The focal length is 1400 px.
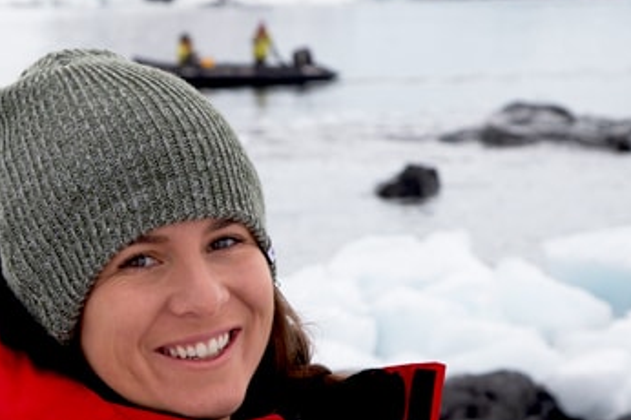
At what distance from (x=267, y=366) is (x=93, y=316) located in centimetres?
32

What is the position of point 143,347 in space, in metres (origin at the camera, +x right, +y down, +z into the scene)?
(-0.17, 0.14, 1.38)

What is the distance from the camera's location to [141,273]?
1.40m

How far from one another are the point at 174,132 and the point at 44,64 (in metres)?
0.19

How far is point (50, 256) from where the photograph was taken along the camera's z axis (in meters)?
1.37

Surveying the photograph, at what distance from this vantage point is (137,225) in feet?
4.48

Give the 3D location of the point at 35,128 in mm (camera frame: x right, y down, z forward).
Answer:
(-285, -82, 1421)

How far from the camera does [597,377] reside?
6.98m

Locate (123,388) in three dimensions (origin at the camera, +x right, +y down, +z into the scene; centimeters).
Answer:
(-19, 18, 138)

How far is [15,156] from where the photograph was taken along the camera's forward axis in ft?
4.69

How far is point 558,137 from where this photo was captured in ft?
68.1

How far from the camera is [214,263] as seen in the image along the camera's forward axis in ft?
4.73

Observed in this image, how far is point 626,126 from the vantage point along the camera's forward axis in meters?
21.1

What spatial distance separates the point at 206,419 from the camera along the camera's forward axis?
1419 mm

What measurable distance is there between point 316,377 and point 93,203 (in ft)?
1.24
